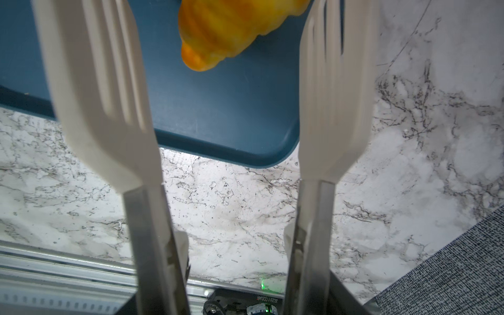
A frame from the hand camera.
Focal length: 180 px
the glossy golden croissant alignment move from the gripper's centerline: 1in to the left, 4in up
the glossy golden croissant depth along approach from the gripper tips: 2in
